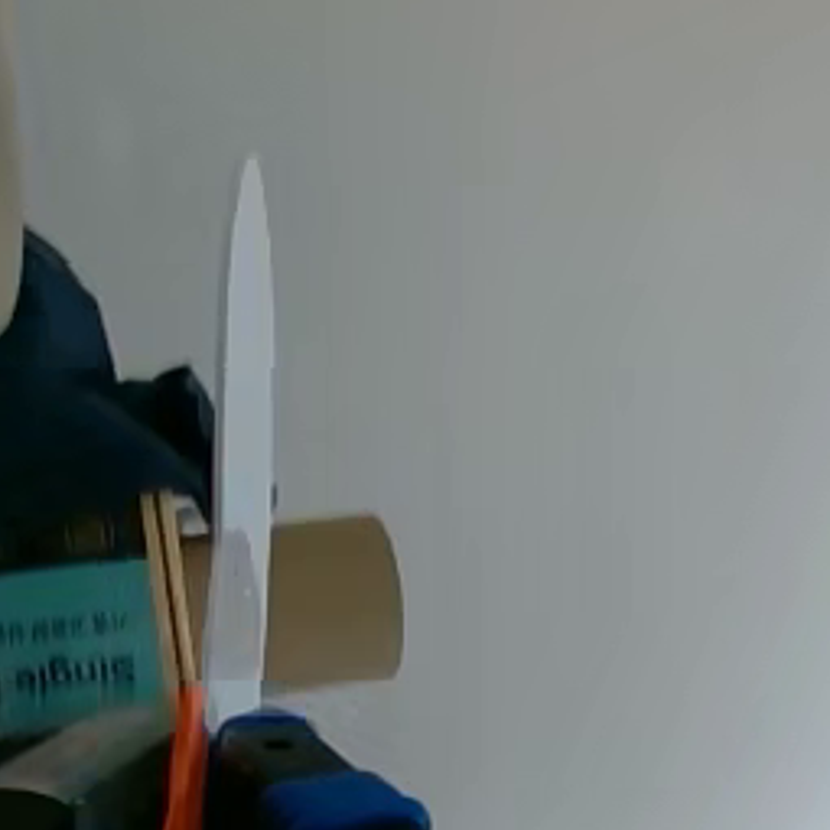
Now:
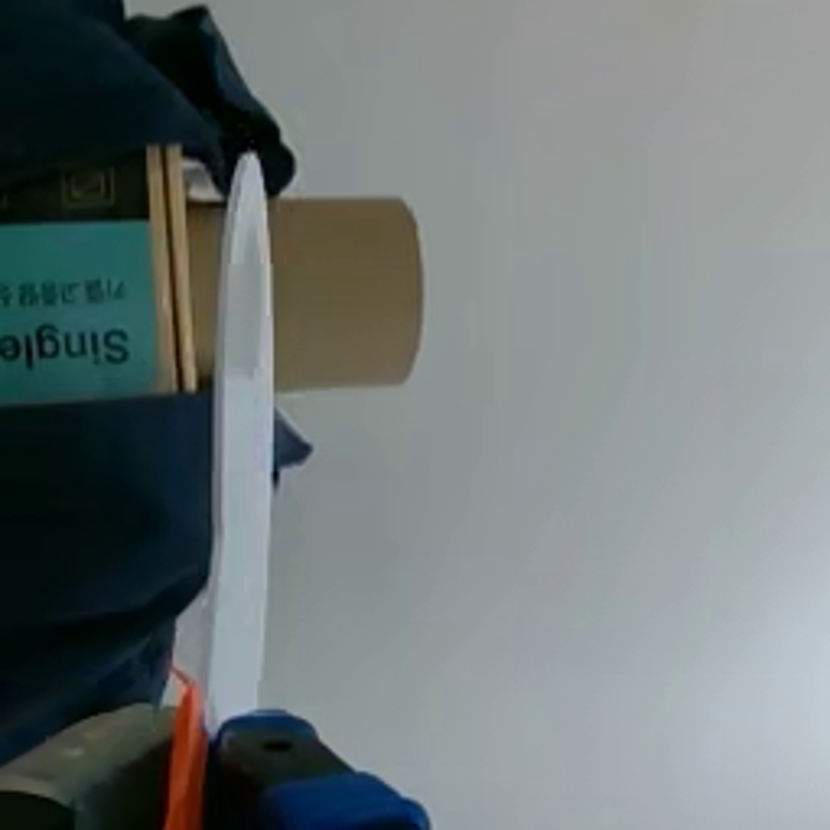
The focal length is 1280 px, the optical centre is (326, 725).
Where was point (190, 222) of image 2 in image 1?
[184, 555]
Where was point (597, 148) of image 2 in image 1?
[558, 438]
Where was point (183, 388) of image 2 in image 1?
hidden
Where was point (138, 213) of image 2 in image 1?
[136, 553]
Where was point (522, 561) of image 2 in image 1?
[538, 819]
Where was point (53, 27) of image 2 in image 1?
[51, 404]
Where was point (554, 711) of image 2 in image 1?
out of view
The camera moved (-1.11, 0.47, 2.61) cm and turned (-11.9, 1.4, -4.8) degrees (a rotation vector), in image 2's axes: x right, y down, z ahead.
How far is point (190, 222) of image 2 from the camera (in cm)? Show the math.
Match in image 1: (184, 555)
Lens distortion: small
With the camera's turn undone = (184, 555) rotated by (11.9, -1.4, 4.8) degrees = (171, 258)
Disparity in y = 258 - 222 = 36 px
Pixels from centre = 258 - 725 = -467 px
Depth = (focal length * move down - pixels from centre * move ahead) / disparity = (1280 * 0.47 - (-467) * 2.61) / 36 = (601.6 - (-1218.87)) / 36 = 1820.47 / 36 = 50.6 cm
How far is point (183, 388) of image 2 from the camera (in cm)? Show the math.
Match in image 1: hidden, so can't triangulate
Estimated depth: about 50.9 cm
